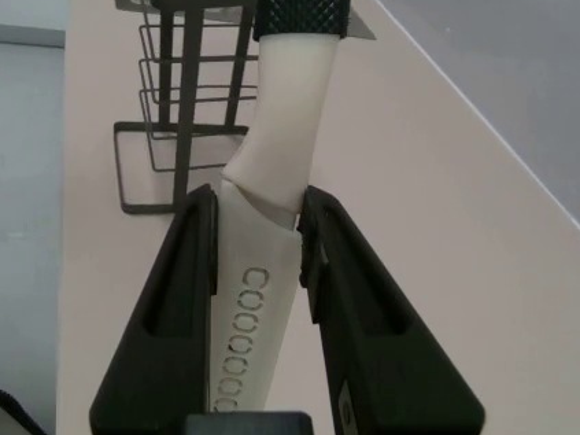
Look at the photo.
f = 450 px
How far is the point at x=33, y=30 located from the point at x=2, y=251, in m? 0.948 m
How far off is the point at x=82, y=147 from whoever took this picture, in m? 0.399 m
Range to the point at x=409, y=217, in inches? 17.3 in
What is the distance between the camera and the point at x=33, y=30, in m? 1.550 m
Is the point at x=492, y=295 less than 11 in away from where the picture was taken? no
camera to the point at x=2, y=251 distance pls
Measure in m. 1.082 m
